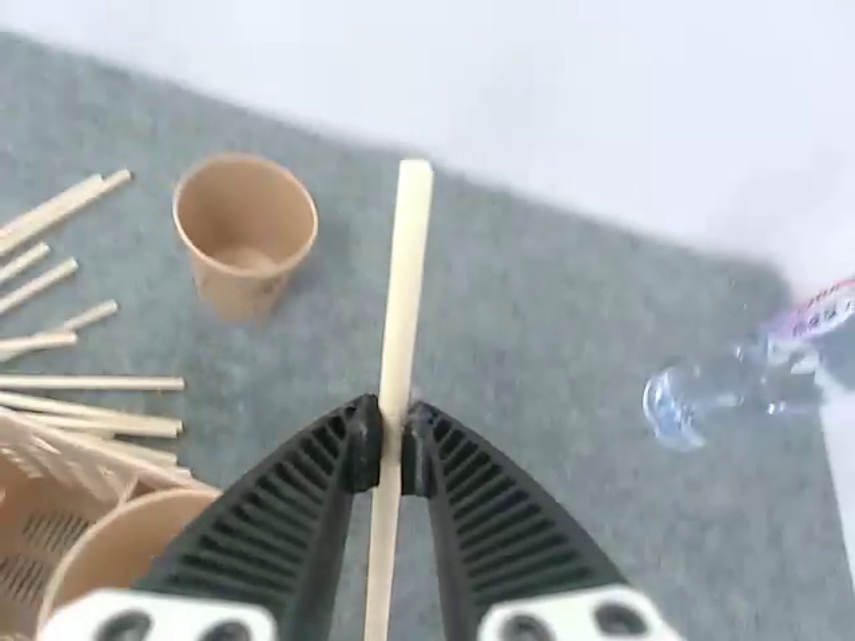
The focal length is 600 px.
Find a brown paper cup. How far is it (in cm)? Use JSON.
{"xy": [245, 214], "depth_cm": 38.0}
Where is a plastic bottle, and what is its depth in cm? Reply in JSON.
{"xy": [794, 363], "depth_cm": 36.9}
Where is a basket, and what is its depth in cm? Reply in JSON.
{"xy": [46, 500], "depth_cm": 31.9}
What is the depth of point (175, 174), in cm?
42.8
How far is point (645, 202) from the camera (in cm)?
53.5
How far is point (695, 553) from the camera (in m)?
0.435
